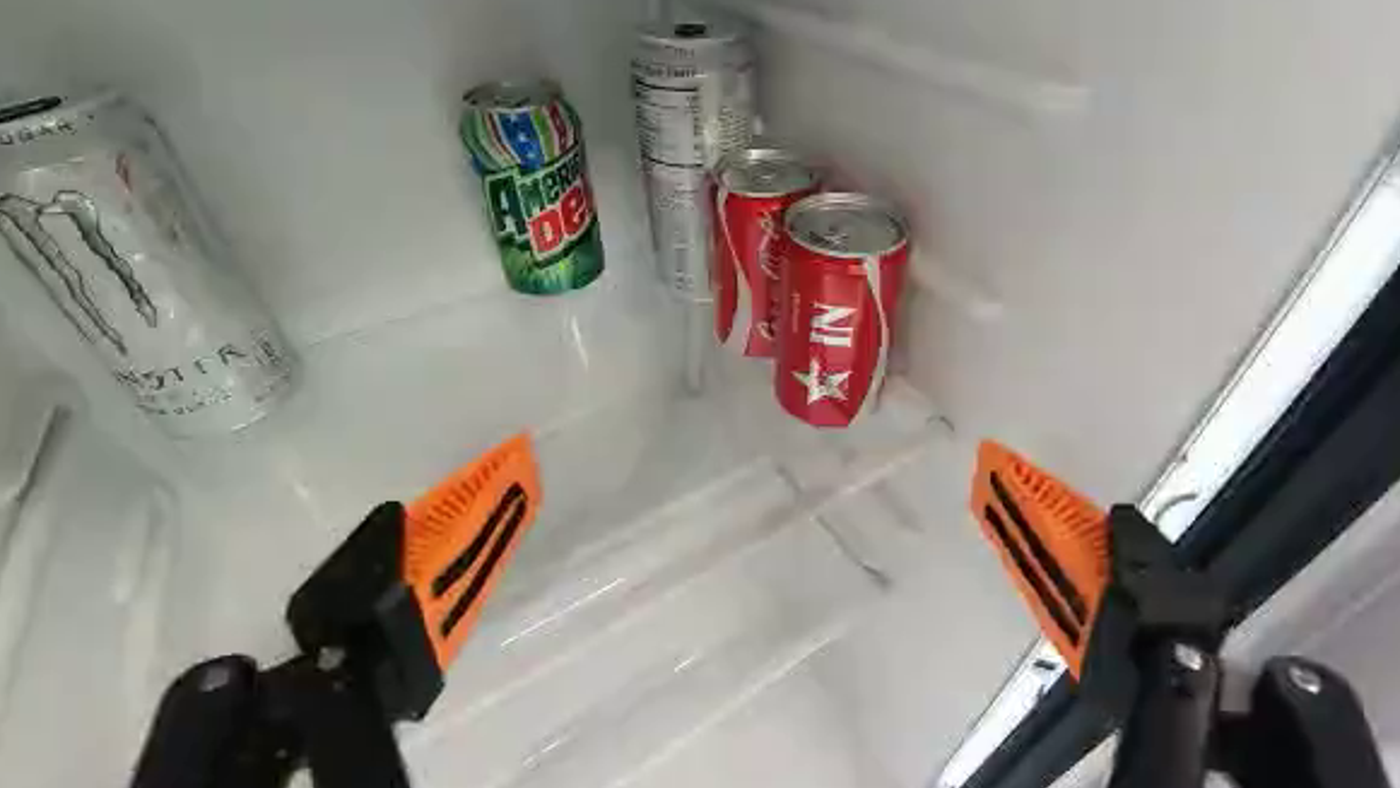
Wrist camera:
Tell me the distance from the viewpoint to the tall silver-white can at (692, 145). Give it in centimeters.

30.1cm

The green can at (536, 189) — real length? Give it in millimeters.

126mm

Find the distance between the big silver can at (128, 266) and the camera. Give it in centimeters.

22.3cm

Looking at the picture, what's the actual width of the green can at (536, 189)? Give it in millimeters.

61mm

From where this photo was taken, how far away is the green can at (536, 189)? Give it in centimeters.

32.2cm

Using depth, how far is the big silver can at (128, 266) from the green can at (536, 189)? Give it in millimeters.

171mm

